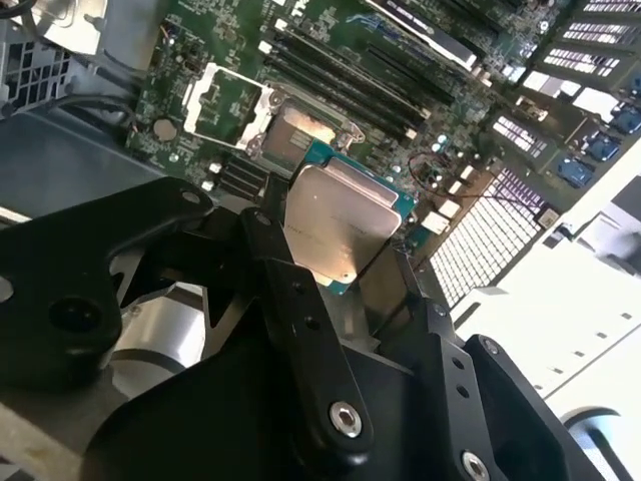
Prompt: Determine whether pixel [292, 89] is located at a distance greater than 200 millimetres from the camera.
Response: Yes

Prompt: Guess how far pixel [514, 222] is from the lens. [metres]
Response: Around 0.295 metres

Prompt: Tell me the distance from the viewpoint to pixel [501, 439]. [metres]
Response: Around 0.095 metres

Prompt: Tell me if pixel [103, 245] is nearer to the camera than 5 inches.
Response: Yes

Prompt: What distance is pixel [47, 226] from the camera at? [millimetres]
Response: Around 74 millimetres

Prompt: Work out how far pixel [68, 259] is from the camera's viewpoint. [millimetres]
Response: Around 69 millimetres

